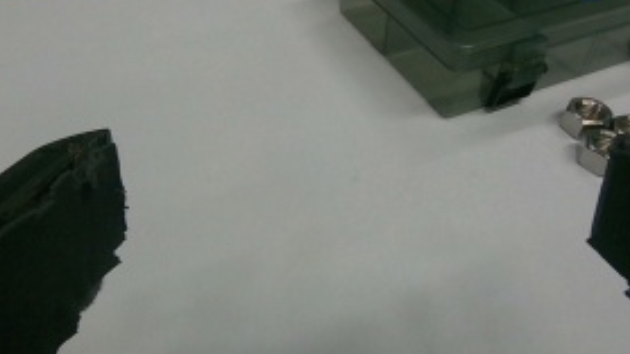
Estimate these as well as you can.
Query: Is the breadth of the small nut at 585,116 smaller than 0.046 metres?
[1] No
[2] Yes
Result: [2] Yes
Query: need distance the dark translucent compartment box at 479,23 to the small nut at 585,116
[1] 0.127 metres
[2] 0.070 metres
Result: [2] 0.070 metres
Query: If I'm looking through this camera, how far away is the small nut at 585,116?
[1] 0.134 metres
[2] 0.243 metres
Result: [2] 0.243 metres
